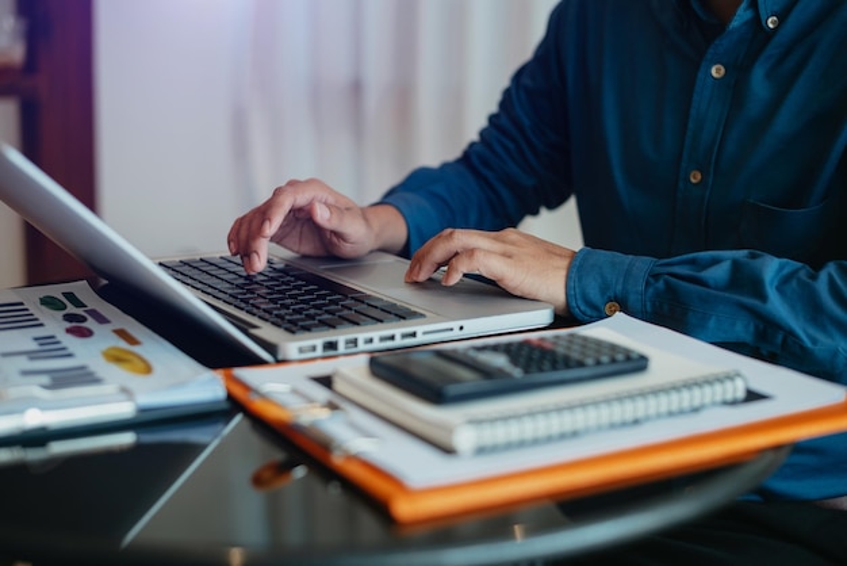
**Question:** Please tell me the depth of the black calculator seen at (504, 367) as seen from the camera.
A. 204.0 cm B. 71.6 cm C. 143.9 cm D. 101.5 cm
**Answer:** D. 101.5 cm

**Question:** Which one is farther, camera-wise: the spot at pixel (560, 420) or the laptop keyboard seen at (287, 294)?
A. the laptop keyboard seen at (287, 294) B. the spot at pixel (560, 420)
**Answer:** A. the laptop keyboard seen at (287, 294)

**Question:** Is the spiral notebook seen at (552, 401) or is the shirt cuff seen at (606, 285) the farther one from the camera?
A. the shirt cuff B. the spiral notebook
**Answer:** A. the shirt cuff

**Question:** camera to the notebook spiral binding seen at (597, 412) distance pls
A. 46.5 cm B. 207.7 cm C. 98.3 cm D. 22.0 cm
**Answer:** C. 98.3 cm

